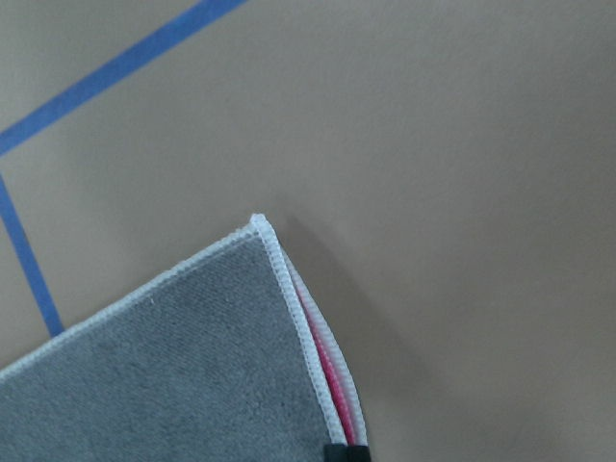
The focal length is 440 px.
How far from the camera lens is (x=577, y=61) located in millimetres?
155

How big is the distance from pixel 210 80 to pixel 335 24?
5.8 cm

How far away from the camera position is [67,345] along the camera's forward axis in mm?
215

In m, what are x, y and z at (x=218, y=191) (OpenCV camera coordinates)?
(-0.040, -0.017, 0.196)

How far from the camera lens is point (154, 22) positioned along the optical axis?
7.68 inches

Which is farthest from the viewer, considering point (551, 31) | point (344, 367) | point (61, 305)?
point (61, 305)

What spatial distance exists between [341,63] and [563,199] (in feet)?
0.322

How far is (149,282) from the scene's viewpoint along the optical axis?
0.206m

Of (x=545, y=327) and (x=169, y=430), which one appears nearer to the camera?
(x=545, y=327)

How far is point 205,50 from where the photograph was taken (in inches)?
7.50

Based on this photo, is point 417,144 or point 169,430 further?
point 169,430

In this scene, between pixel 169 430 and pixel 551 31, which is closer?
pixel 551 31

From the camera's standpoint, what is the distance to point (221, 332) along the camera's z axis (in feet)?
0.627

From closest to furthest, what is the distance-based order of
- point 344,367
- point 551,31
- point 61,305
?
1. point 551,31
2. point 344,367
3. point 61,305

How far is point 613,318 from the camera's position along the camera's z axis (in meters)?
0.161

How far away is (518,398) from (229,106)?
6.57 inches

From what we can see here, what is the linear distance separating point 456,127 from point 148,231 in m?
0.142

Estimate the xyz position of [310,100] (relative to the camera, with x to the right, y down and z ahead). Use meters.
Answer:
(0.001, -0.053, 0.181)

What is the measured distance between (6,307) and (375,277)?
0.196m

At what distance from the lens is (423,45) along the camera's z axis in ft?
0.551

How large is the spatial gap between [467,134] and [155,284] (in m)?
0.148

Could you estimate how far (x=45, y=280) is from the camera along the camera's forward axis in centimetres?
22.6

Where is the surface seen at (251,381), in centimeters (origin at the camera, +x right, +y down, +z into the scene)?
(-2.4, 6.5, 18.9)
